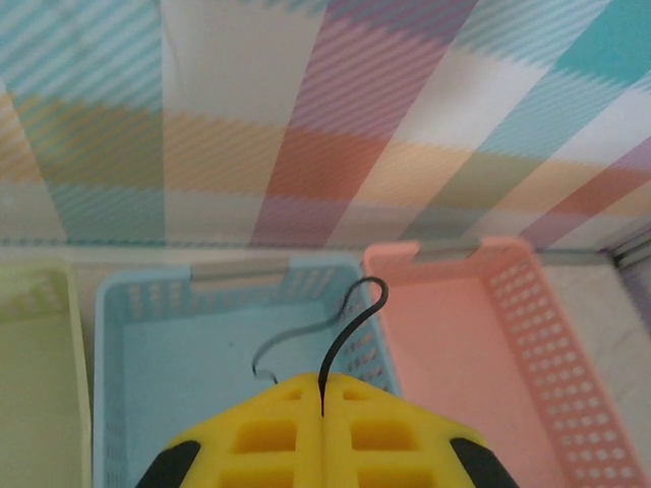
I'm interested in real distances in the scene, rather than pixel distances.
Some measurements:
- point-to-point distance point column 502, row 355–point column 388, row 266: 18.7 centimetres
- camera depth of point column 433, row 422: 6.7 centimetres
- depth reading for point column 388, row 266: 39.5 centimetres
